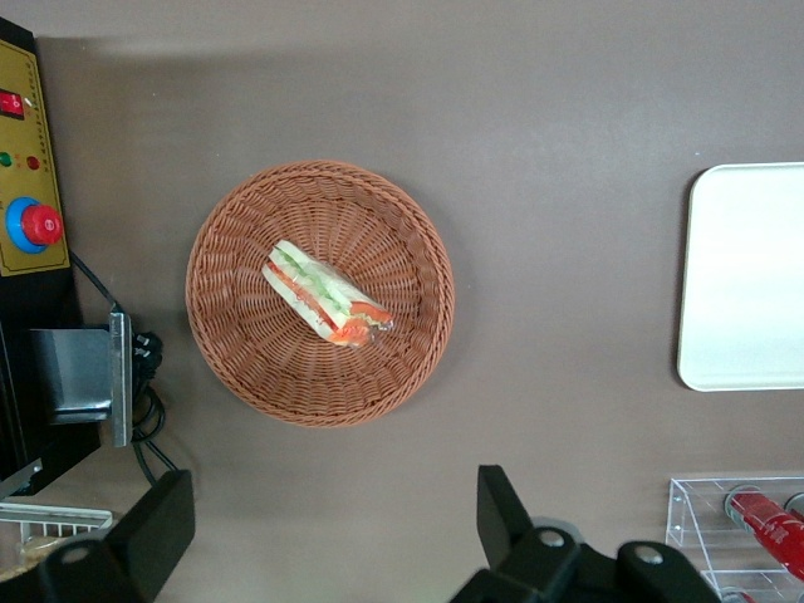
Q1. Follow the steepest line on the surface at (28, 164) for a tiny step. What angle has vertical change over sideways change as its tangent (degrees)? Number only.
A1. 88

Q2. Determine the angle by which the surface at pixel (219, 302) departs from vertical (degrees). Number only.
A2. 37

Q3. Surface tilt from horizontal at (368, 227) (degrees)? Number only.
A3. 4

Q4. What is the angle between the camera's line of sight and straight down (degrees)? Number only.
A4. 10

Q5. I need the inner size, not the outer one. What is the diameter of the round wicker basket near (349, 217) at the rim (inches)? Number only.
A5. 10.8

